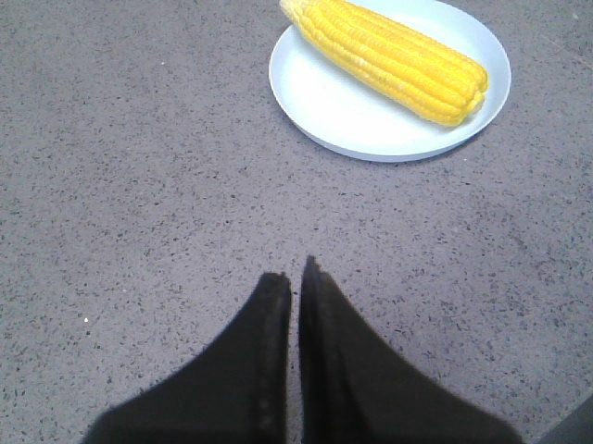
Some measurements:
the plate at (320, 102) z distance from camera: 35.7 cm
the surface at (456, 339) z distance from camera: 25.4 cm
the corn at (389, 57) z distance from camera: 32.3 cm
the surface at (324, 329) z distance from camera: 8.7 cm
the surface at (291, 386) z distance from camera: 25.3 cm
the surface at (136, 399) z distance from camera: 6.2 cm
